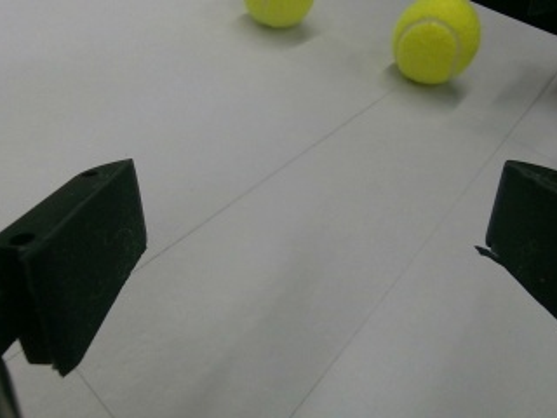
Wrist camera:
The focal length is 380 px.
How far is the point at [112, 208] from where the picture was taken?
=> 78 millimetres.
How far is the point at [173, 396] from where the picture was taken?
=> 142 millimetres.
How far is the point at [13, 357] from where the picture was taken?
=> 143 millimetres.
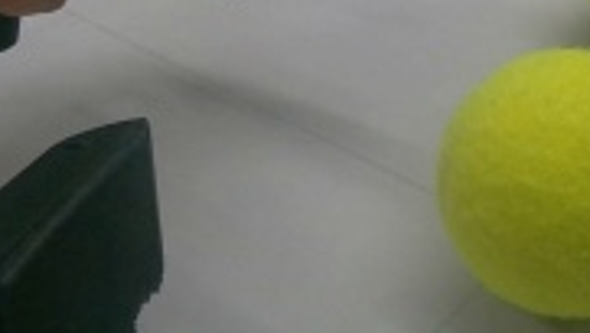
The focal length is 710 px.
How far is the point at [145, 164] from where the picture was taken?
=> 97 millimetres.
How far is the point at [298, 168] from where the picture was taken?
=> 258 millimetres.
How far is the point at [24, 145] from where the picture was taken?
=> 310 millimetres.
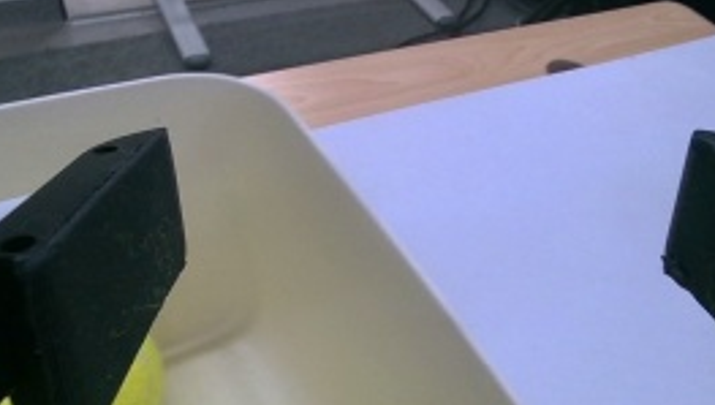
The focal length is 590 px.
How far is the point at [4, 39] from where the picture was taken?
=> 1554 millimetres.
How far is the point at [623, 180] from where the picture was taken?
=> 425 millimetres.
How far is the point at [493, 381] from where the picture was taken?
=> 147 millimetres.
